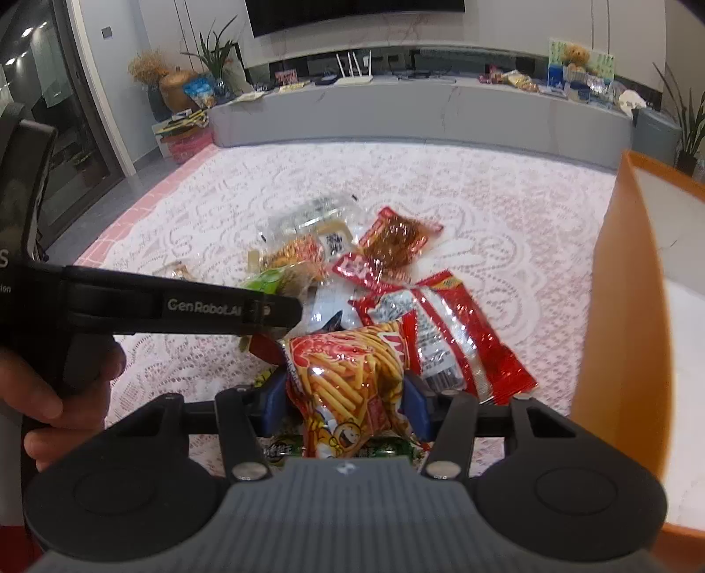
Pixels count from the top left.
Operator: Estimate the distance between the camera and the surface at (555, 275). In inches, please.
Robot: That's 10.3 inches.
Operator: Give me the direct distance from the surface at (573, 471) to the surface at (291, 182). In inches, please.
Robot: Approximately 18.5 inches.
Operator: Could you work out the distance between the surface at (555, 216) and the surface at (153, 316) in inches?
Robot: About 15.4 inches.
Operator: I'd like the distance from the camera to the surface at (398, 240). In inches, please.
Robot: Depth: 11.8 inches.
